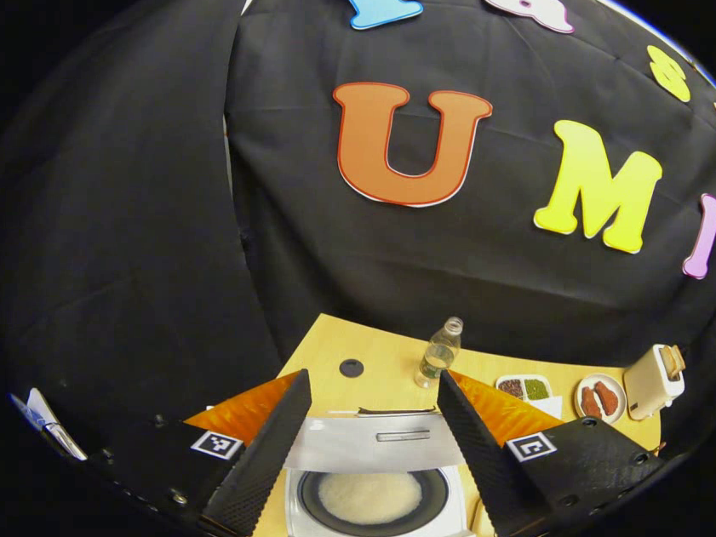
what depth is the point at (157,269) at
Looks like 47.3cm.

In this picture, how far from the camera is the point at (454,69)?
35.6cm from the camera.

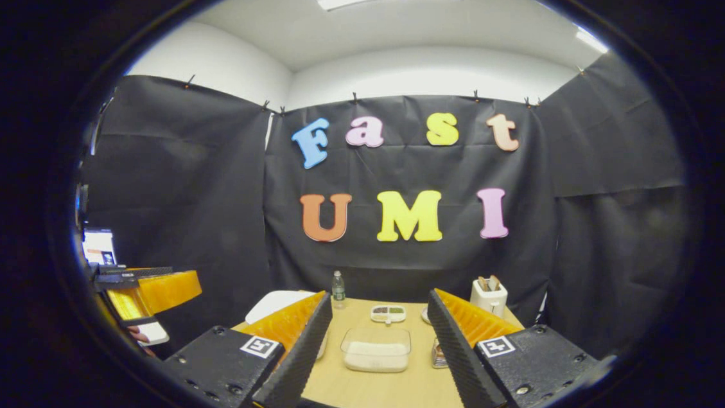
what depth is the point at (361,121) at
Looks like 124.0cm.

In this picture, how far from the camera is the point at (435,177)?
112.3cm from the camera.

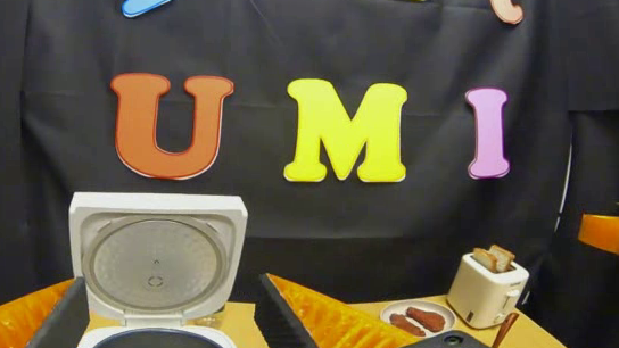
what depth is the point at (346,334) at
Looks like 11.2cm.

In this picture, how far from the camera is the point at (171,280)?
46.4cm from the camera.

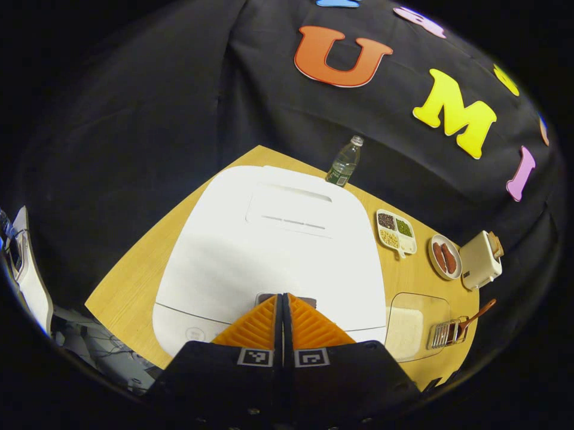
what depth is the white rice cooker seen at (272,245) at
Looks like 18.6cm.

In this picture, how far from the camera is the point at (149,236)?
31.9cm from the camera.

